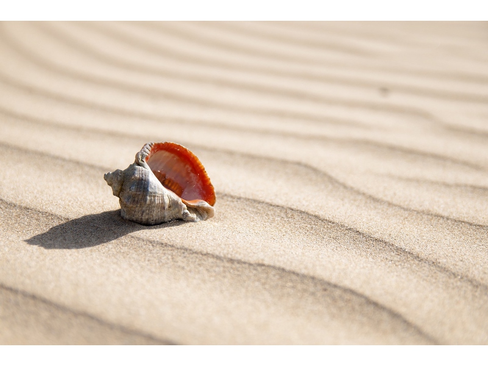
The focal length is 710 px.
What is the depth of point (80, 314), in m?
0.433
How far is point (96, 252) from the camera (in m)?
0.484
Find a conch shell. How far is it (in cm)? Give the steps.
Pixel: (163, 186)
Endpoints: (104, 177), (215, 191)
Span in the image = sqrt((215 - 104)**2 + (191 - 177)**2) = 112 px
Real span ~ 8.3 cm
Distance = focal length * real span / span in the image = 710 * 8.3 / 112 = 52.6 cm
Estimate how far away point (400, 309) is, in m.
0.445
